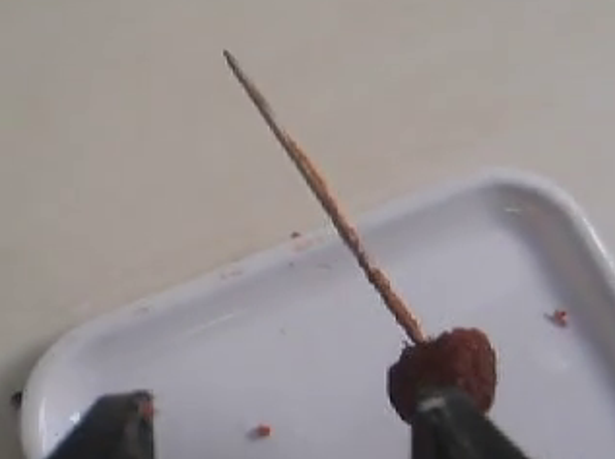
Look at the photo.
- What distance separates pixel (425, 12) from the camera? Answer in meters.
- 0.365 m.
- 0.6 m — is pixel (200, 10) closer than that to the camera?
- Yes.
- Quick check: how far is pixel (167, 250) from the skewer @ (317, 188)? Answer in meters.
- 0.056 m.
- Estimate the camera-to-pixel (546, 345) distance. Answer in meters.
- 0.321 m.
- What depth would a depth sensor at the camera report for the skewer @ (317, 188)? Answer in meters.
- 0.330 m.
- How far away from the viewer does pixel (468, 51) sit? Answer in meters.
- 0.361 m.
